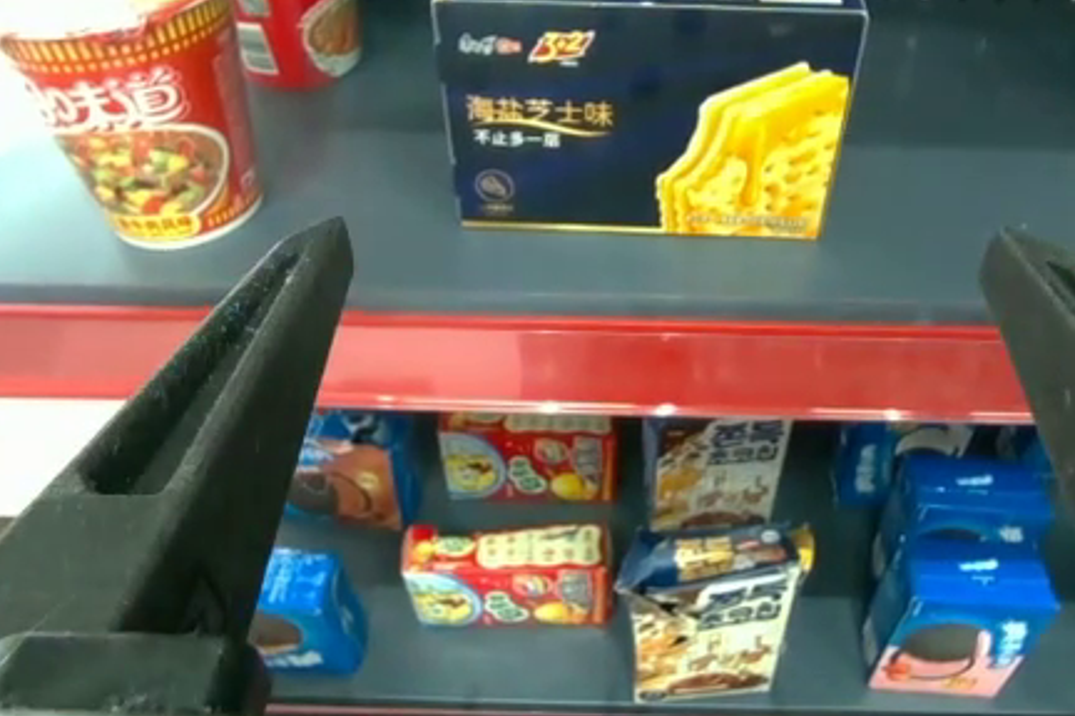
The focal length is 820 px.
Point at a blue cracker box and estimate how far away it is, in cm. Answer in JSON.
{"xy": [312, 630], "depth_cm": 56.3}
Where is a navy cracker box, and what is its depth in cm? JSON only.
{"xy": [648, 88], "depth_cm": 30.1}
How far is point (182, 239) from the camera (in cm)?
33.6
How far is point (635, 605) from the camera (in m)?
0.50
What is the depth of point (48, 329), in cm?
32.2
